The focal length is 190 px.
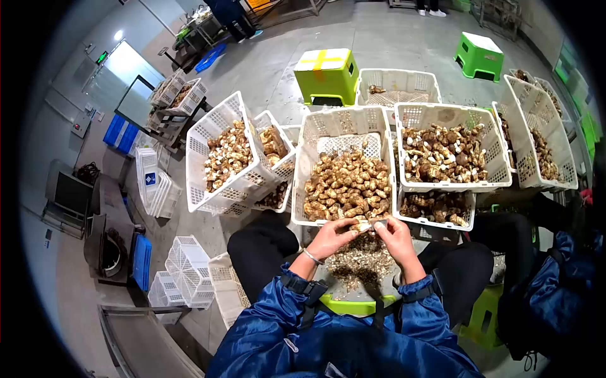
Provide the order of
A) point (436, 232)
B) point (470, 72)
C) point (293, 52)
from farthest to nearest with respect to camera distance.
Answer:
point (293, 52) → point (470, 72) → point (436, 232)

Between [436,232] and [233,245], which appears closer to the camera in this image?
[233,245]

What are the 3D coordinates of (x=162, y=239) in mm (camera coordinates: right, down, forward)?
(-1548, 538, 1469)

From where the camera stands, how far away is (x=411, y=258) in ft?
1.16

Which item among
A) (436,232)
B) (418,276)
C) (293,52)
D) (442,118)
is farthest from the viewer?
(293,52)

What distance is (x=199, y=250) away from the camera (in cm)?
116.5

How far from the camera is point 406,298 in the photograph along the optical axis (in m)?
0.33

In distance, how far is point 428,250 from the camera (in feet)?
2.24

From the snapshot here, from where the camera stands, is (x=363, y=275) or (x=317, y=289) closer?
(x=317, y=289)

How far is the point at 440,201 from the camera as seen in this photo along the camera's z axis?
0.68m

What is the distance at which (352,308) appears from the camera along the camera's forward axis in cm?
68.7

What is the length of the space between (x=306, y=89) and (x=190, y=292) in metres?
1.57

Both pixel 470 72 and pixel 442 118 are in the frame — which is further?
pixel 470 72

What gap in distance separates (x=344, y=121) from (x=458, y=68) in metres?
1.33

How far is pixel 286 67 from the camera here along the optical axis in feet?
5.46

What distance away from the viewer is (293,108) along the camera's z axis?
1.36m

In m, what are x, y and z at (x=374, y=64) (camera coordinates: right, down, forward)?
(0.500, -1.007, 1.304)

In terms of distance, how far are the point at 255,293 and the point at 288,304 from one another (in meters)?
0.12

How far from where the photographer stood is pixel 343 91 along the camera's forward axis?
1071 millimetres

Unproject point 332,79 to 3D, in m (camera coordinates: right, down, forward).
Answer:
(0.111, -0.639, 1.021)

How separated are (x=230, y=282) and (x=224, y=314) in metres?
0.20

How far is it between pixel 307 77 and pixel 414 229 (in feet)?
3.47

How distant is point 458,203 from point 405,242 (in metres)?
0.50
